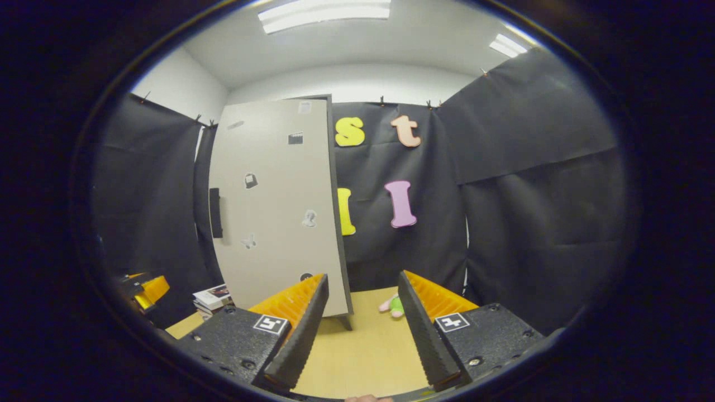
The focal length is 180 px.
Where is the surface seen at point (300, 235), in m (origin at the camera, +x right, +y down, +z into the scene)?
(-0.165, 0.097, 0.489)

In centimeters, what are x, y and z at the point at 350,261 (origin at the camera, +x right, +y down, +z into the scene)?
(-5.4, 43.4, 116.9)

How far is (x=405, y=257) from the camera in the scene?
121.7cm

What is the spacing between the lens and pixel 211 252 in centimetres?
92.1

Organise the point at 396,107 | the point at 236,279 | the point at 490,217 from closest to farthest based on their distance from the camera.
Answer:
1. the point at 236,279
2. the point at 490,217
3. the point at 396,107

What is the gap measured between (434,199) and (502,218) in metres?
0.540

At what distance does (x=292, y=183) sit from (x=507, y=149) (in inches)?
46.54

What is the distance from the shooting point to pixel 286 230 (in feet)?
1.566

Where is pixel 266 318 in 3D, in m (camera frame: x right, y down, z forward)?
(-0.048, 0.068, 0.068)

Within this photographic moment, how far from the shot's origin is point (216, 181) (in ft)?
1.375

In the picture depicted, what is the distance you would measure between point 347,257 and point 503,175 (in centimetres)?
120.1

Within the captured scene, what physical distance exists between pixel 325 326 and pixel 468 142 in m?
1.569

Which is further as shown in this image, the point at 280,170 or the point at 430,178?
the point at 430,178

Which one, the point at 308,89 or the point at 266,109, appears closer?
the point at 266,109

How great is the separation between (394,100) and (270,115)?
4.335 feet

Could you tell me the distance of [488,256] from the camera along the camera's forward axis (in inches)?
39.41

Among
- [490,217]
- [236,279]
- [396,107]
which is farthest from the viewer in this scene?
[396,107]

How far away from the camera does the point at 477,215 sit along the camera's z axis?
111.9 centimetres

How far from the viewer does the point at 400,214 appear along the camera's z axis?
4.018ft

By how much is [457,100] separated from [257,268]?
1736mm

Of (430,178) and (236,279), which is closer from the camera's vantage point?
(236,279)

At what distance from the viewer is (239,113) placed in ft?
1.454

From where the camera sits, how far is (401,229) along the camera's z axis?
122.9cm
